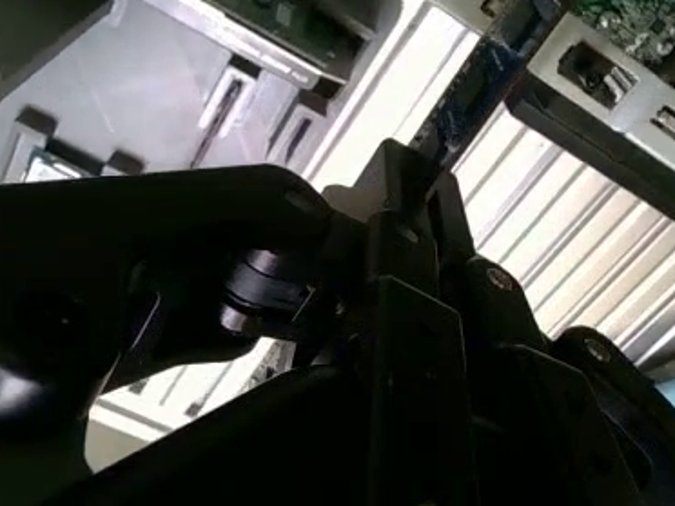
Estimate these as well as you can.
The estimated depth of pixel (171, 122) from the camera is 0.360 metres.
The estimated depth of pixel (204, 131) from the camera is 0.362 metres.
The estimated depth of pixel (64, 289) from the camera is 0.076 metres.
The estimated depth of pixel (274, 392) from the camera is 0.082 metres.
